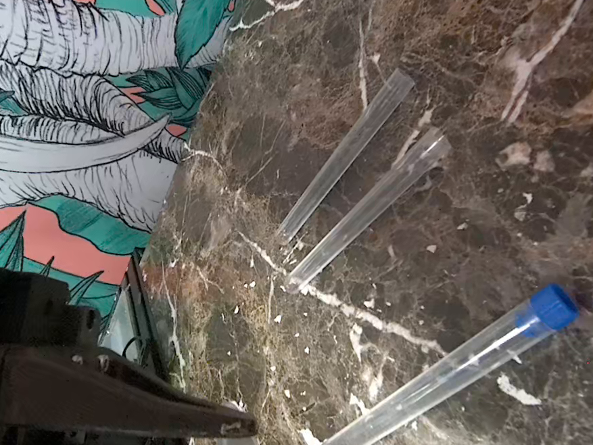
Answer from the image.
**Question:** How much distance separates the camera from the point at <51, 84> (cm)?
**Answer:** 59.2 centimeters

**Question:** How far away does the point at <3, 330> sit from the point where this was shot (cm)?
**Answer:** 14.8 centimeters

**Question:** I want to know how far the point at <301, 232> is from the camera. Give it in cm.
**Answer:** 36.1 centimeters

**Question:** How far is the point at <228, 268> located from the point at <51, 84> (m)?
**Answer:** 0.372 meters

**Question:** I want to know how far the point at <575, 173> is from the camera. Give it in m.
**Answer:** 0.206 meters

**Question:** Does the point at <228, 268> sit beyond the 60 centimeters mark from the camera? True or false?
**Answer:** False

